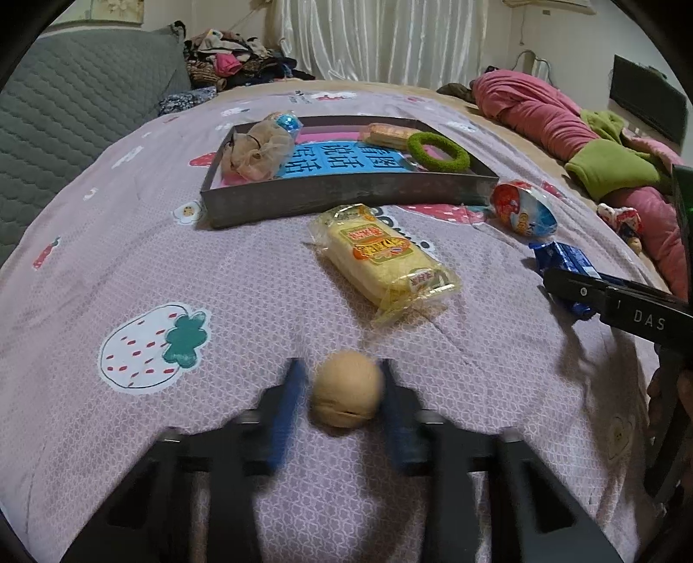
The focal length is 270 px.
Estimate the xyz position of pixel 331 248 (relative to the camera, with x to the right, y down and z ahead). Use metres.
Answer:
(-0.007, -0.030, 0.168)

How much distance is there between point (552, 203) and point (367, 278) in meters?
0.316

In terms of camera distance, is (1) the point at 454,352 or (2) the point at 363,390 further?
(1) the point at 454,352

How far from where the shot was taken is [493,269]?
0.558ft

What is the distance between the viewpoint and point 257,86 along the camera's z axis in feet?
3.390

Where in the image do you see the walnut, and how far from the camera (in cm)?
[347,395], 9.6 cm

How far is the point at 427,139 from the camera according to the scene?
0.289 metres

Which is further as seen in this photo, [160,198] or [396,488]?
[160,198]

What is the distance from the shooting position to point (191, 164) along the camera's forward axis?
0.292 meters

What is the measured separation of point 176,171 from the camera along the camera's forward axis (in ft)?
0.914

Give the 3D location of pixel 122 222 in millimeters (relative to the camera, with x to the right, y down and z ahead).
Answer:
(-230, -78, 202)

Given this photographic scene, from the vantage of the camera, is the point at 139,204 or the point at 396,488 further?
the point at 139,204

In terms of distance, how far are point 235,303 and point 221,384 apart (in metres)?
0.052

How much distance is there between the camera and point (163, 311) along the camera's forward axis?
0.139 meters

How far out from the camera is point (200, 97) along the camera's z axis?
2.693 ft

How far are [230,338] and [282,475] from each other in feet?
0.244

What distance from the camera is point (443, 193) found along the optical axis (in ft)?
0.787

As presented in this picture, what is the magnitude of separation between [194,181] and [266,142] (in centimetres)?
9.7
